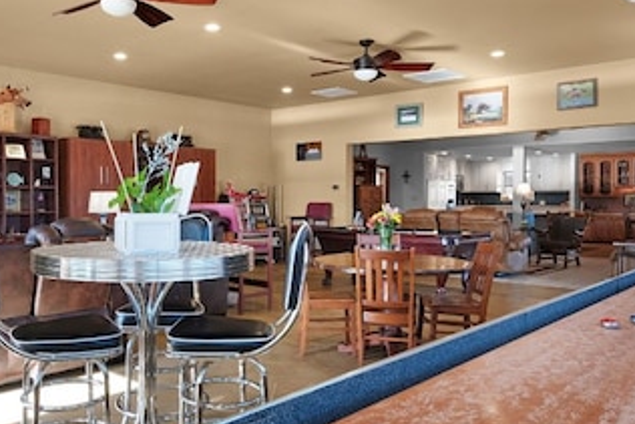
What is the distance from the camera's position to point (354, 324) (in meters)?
4.30

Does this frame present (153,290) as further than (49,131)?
No

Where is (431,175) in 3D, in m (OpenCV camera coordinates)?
(3.00, -0.98, 16.83)

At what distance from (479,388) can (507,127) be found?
821 centimetres

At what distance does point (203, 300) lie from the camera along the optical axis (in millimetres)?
4495

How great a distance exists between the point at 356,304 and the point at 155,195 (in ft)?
7.28

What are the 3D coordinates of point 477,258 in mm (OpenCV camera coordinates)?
(1128, 342, 4500)

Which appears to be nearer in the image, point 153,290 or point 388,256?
point 153,290

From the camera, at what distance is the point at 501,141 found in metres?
14.7

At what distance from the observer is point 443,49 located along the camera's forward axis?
22.9 ft

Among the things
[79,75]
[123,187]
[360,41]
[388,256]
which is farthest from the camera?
[79,75]

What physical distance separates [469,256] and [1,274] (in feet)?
18.9

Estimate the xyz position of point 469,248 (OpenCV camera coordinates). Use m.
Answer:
(1.78, 0.45, 7.49)

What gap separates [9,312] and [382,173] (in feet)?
41.0

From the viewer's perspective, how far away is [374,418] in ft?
2.71

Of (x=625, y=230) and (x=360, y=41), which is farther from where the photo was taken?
(x=625, y=230)

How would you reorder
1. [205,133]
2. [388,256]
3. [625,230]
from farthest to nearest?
[625,230] → [205,133] → [388,256]

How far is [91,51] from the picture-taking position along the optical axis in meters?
6.51

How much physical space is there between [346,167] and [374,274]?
6.31 m

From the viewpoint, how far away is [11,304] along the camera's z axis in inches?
127

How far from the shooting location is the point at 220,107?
10.2m

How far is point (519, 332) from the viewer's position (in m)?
1.68

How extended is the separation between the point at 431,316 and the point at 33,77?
5.94 m
